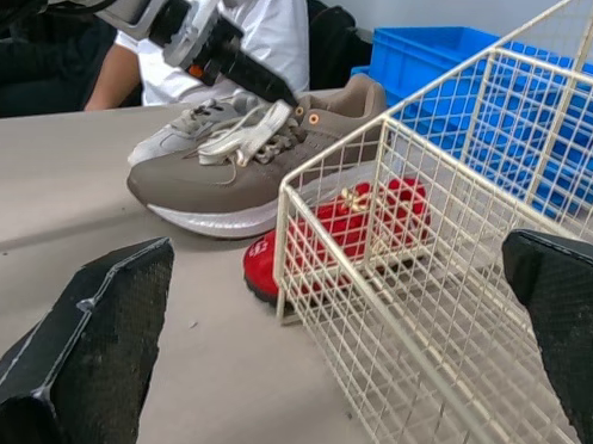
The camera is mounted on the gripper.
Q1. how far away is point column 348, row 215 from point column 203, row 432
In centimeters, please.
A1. 15.8 cm

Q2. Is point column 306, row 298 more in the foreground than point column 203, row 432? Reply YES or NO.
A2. NO

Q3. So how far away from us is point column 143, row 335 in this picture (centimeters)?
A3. 8.4 cm

